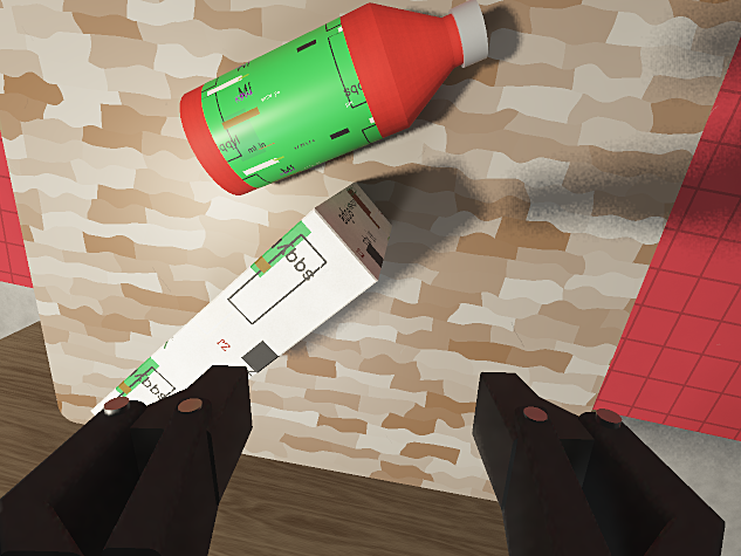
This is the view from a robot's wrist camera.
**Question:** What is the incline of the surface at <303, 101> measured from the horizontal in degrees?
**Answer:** 5°.

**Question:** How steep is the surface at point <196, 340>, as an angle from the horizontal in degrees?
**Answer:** 0°.

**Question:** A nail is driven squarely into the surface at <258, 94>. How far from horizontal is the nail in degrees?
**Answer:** 73°.

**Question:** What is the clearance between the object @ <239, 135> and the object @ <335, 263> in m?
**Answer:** 0.019 metres.

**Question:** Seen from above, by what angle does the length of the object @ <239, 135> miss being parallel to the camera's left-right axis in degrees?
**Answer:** 21°.

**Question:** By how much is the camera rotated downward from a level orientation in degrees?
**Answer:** 70°.

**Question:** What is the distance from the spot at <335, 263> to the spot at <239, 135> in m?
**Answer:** 0.102 metres.

